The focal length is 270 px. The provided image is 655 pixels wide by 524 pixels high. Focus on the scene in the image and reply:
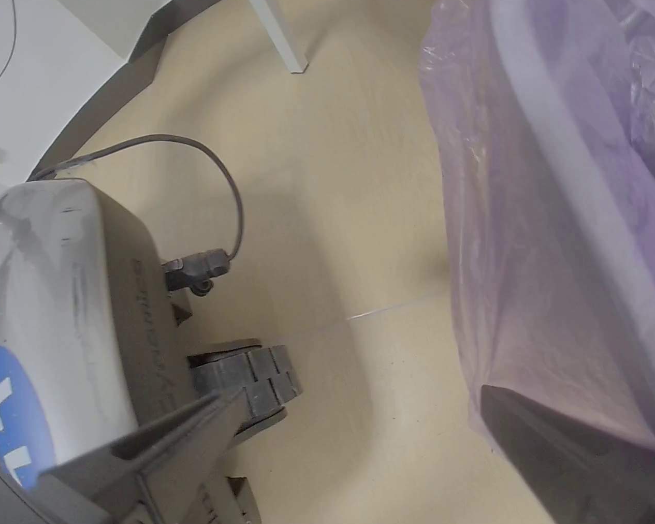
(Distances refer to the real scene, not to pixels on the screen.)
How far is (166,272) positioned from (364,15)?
1.732 ft

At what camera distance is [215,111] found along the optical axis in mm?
434

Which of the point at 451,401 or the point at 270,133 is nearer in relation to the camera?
the point at 451,401

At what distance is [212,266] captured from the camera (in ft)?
0.771

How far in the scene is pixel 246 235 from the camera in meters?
0.345

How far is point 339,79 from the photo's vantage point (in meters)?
0.356

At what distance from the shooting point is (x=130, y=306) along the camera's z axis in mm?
127

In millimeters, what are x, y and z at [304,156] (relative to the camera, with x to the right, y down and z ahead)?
(-32, -138, 341)

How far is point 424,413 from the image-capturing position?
0.771ft

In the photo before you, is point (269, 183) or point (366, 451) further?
point (269, 183)

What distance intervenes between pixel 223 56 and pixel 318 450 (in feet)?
2.361

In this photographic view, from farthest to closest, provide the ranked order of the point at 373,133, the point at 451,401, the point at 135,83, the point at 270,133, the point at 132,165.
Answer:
the point at 135,83, the point at 132,165, the point at 270,133, the point at 373,133, the point at 451,401

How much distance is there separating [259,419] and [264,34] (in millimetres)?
657

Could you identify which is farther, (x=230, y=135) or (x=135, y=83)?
(x=135, y=83)

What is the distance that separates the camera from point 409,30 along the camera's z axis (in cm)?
34.2

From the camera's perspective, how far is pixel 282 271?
0.317m

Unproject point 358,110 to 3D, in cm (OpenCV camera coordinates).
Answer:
(3.9, -20.5, 33.2)

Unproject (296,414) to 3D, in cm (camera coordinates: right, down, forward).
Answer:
(-3.8, 17.0, 27.8)

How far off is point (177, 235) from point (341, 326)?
0.969 ft

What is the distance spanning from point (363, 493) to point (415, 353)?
16.9cm

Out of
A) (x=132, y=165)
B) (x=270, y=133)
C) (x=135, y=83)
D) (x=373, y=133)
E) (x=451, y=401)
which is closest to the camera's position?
(x=451, y=401)

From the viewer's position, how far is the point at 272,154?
14.19 inches

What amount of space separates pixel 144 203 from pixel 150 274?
386 mm
